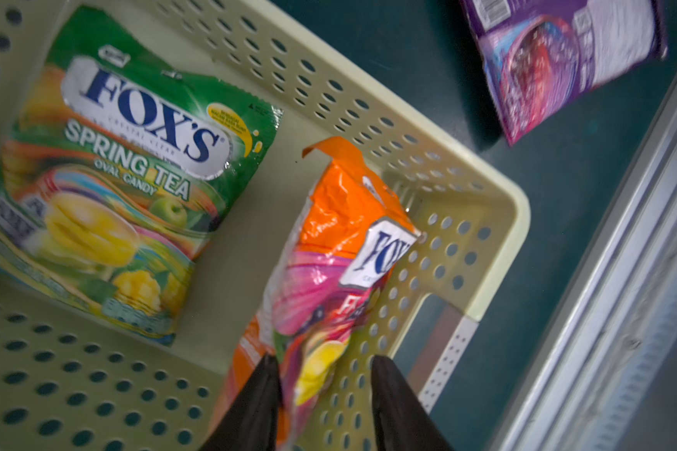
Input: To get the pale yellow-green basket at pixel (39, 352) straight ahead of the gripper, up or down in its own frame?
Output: down
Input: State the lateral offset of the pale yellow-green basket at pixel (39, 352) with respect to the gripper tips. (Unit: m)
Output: 0.161 m left
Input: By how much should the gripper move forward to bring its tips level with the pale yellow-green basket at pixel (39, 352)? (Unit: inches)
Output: approx. 1.4 in
